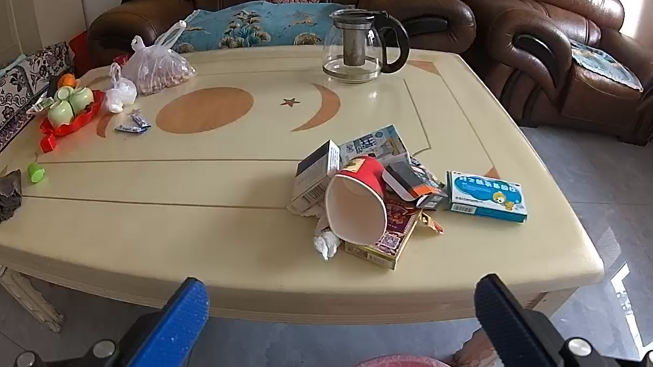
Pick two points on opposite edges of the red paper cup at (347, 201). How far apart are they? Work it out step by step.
Actual size ~ 5.7 cm
Opposite edges: (325, 203), (383, 200)
Size in pixels = sqrt((383 - 325)**2 + (203 - 200)**2) = 58 px
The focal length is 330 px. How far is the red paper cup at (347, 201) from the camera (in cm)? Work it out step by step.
Distance = focal length * actual size / size in pixels = 330 * 5.7 / 58 = 32.4 cm
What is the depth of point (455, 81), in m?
0.747
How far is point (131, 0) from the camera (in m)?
1.359
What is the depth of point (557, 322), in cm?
73.9
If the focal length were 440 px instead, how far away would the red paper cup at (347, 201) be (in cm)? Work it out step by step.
Distance = focal length * actual size / size in pixels = 440 * 5.7 / 58 = 43.2 cm
